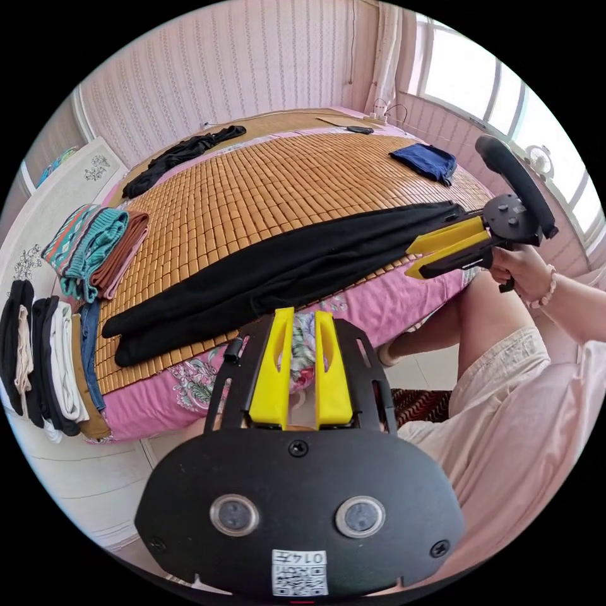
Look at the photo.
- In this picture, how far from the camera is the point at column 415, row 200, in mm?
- 450 millimetres
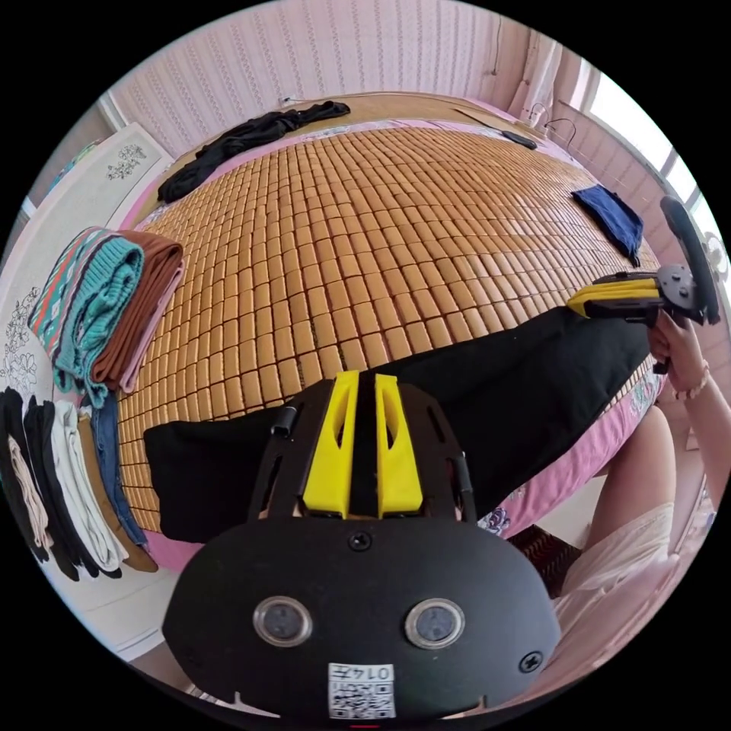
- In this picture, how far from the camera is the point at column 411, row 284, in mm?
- 261 millimetres
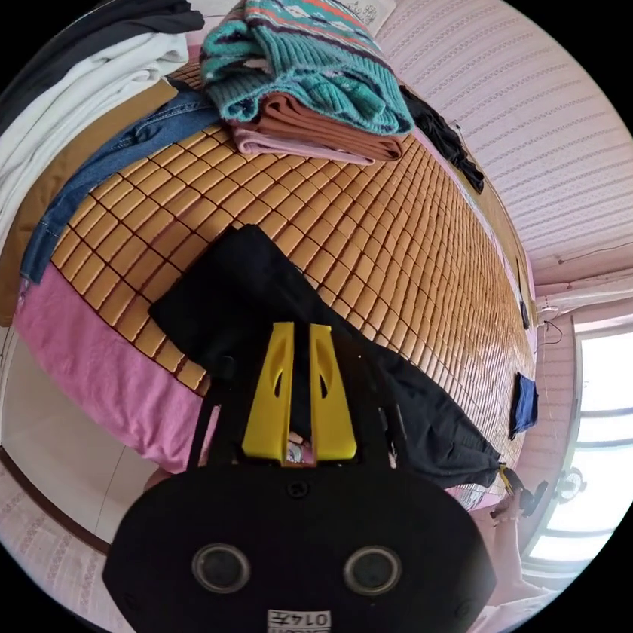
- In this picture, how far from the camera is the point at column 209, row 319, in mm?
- 183 millimetres
